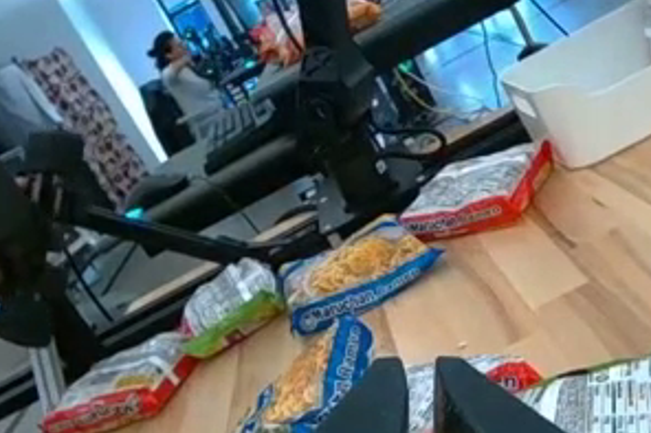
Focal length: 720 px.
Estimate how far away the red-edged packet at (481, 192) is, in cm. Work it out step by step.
Real size ≈ 13.0 cm
Opposite edges: (404, 213), (546, 176)
Size in pixels = √((546 - 404)² + (213 - 176)²) = 147 px
Distance = focal length × real size / size in pixels = 720 × 13.0 / 147 = 63.7 cm
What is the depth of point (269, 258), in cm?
75.2
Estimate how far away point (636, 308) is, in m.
0.407
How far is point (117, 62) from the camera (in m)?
4.869
